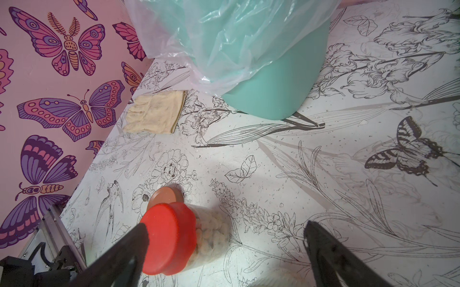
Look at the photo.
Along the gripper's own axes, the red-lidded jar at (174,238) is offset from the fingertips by 0.054 m left, 0.070 m down and 0.043 m forward.
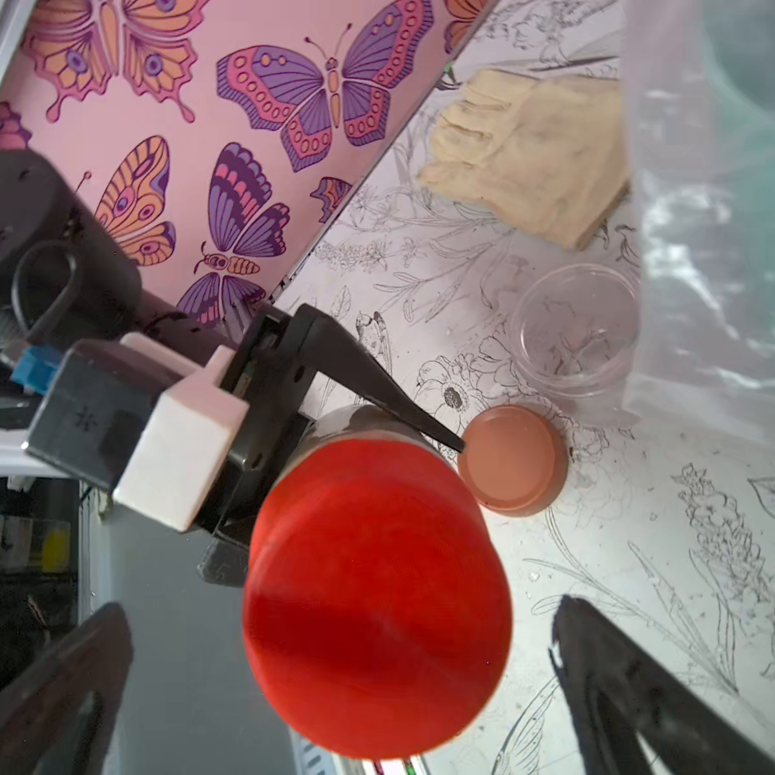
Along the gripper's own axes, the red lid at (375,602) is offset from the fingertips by 0.007 m right, 0.006 m up and 0.001 m forward.
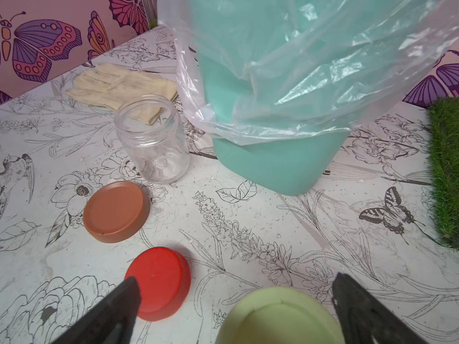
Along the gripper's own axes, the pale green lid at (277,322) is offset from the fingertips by 0.024 m right, 0.039 m down and 0.007 m forward.
